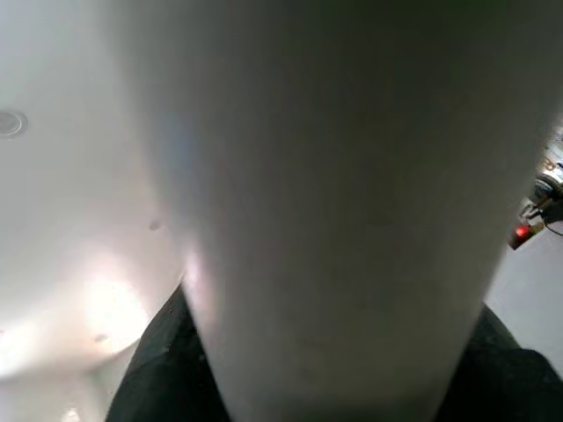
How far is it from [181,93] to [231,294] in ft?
0.118

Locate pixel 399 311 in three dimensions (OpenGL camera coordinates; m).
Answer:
(0.020, -0.017, -0.061)

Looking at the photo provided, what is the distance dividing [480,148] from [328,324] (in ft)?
0.122

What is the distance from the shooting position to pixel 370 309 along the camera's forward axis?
0.061m

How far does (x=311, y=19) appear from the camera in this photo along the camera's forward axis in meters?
0.048

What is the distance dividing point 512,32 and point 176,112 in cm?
5.4

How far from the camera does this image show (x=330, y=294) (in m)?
0.059

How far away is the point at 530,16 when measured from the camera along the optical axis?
0.049 meters

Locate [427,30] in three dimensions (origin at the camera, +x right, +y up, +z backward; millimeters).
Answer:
(20, 24, -48)

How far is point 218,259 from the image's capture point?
6.3cm

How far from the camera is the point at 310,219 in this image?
2.14 inches

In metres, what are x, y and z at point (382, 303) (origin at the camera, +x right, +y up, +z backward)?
(0.017, -0.016, -0.060)

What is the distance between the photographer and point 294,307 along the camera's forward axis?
2.40 inches

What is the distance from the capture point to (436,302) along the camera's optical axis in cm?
6.3

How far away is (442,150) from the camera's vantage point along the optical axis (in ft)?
0.171

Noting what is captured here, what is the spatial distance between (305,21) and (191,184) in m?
0.033

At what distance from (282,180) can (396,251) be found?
0.068 ft
